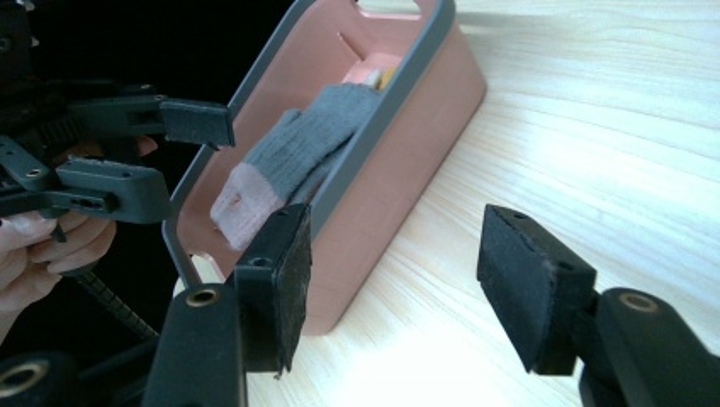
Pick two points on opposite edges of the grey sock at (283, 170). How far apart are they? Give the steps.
Physical size ≈ 18.1 cm
Opposite edges: (224, 233), (376, 72)
Apparent size = √((376 − 224)² + (233 − 72)²) = 221 px
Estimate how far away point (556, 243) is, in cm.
7.8
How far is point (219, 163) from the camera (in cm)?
35.6
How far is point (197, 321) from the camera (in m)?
0.061
